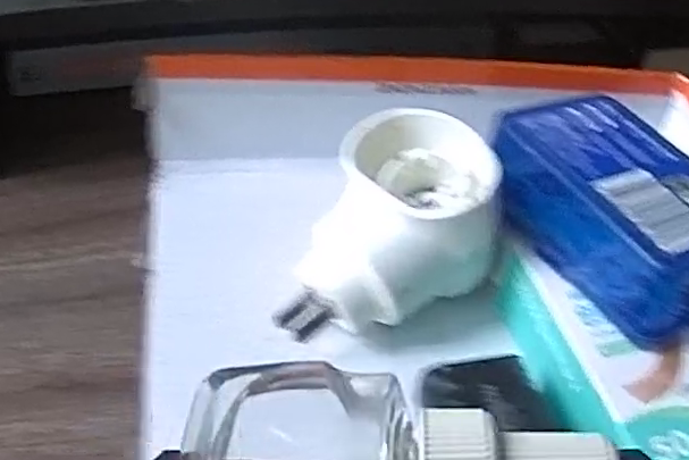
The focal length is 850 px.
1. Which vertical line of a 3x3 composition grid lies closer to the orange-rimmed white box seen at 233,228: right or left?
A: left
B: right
A
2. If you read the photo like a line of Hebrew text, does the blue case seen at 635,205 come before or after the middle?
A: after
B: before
B
